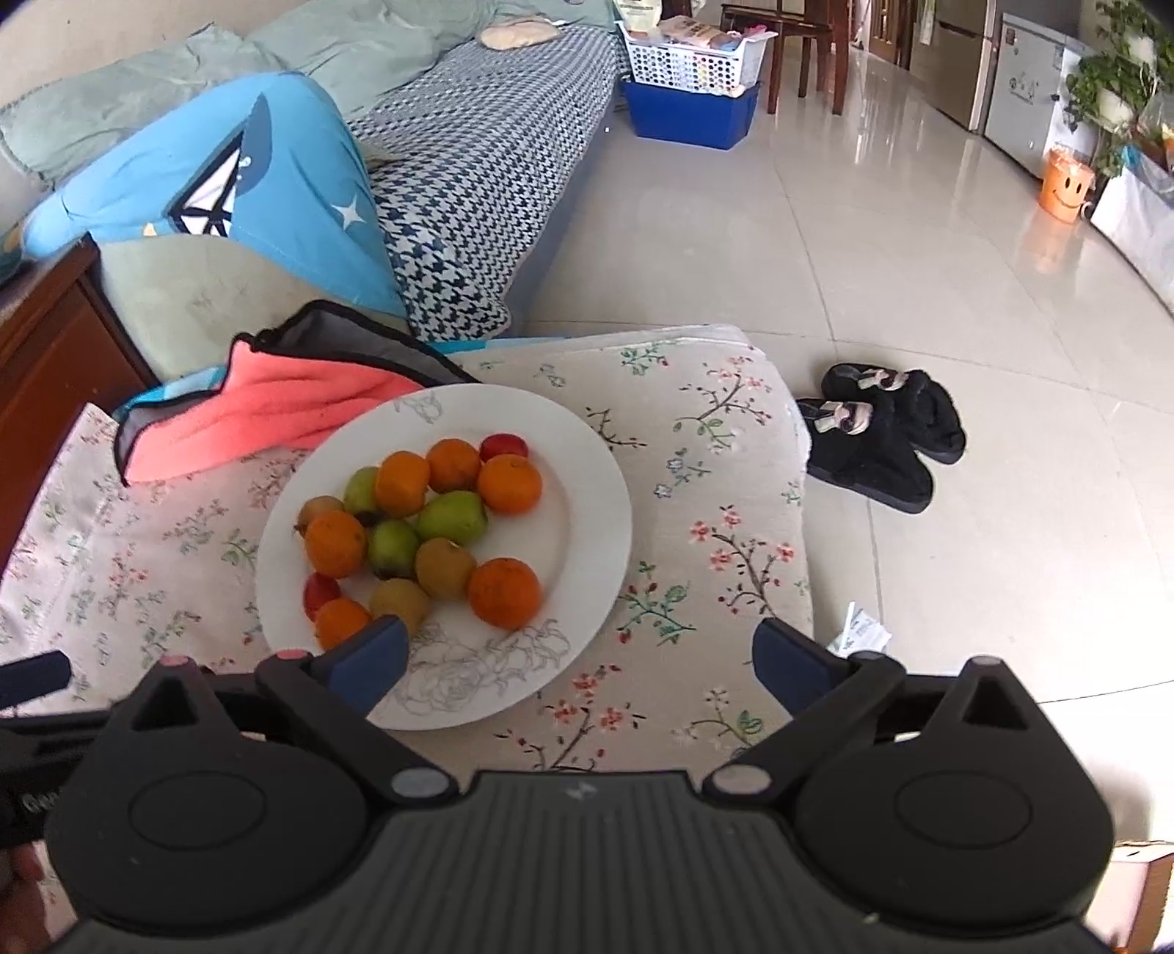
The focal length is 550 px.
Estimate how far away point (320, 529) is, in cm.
24.7
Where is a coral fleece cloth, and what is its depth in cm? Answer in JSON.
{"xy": [275, 398], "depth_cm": 33.5}
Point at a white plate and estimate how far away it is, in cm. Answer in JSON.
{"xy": [467, 671], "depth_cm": 23.0}
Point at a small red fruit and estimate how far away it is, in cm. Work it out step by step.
Position in the image: (495, 445)
Opposite edges: (480, 448), (526, 444)
Size in pixels = √((526 − 480)² + (448 − 444)²) = 46 px
Real size ≈ 2.5 cm
Depth = focal length × real size ÷ size in pixels = 550 × 2.5 ÷ 46 = 29.9 cm
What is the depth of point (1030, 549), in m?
0.569
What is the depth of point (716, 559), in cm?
26.3
